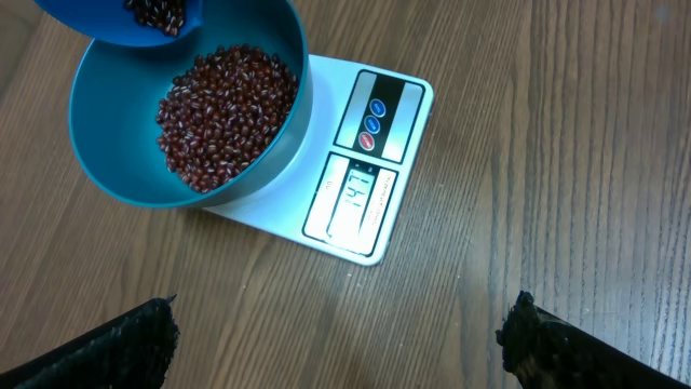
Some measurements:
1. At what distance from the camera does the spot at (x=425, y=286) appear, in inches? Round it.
The depth is 10 in.
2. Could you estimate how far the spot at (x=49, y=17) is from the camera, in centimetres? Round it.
The camera is 42 cm from the spot at (x=49, y=17).
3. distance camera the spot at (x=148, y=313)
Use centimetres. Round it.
Looks like 8 cm.
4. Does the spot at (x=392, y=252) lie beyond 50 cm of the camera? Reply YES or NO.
NO
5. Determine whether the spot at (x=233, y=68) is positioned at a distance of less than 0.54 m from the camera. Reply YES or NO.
YES
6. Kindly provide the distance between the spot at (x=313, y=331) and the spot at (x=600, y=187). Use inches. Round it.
Approximately 9 in.
